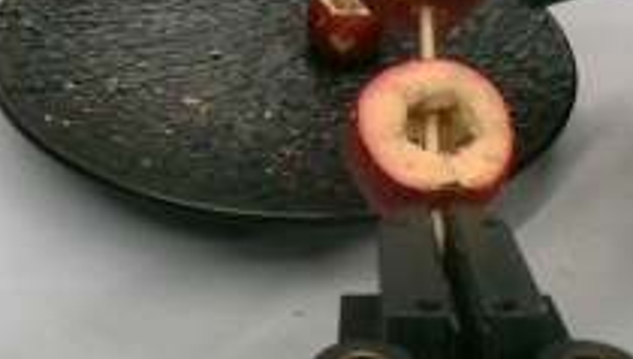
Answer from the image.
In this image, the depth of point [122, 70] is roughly 235 mm.
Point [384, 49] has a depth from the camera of 263 mm.
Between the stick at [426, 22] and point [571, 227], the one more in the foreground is the stick at [426, 22].
